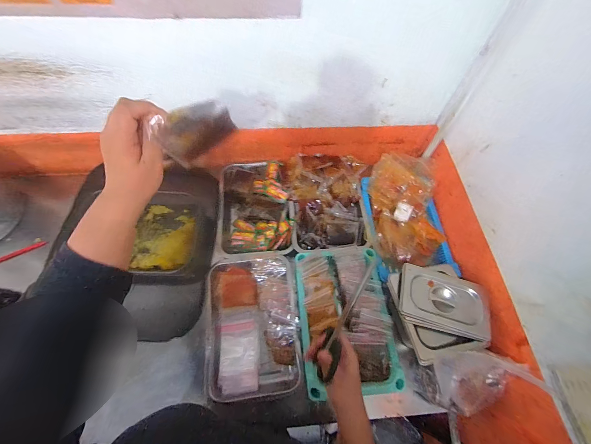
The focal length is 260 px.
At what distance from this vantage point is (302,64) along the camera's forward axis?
54.7 cm

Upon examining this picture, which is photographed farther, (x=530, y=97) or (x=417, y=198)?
(x=417, y=198)

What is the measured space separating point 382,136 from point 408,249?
333 mm

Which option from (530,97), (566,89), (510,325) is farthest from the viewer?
(510,325)

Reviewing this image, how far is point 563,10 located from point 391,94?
0.934 ft

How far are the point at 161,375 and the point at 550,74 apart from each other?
0.92 meters

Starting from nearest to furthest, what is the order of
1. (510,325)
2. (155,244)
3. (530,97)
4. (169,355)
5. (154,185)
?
(154,185) → (530,97) → (510,325) → (169,355) → (155,244)

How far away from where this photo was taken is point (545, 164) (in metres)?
0.44

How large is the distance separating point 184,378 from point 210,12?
2.362 ft

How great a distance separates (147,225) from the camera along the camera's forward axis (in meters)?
0.70

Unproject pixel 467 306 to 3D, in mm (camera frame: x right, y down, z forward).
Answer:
(357, 174, 534)

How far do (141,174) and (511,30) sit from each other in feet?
2.15

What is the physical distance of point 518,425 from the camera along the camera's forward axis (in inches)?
19.77

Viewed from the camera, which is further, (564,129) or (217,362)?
(217,362)

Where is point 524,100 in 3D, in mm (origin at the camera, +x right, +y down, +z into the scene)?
(414, -219, 467)

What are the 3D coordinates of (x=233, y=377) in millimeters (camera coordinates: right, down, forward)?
(-130, 329, 545)

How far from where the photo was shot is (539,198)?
0.45 meters

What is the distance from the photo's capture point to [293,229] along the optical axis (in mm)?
677

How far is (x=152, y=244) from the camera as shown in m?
0.69

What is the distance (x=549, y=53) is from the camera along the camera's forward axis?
1.393ft

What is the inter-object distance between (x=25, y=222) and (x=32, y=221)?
0.051 ft

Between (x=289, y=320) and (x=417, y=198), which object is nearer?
(x=289, y=320)

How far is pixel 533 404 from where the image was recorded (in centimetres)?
47.0
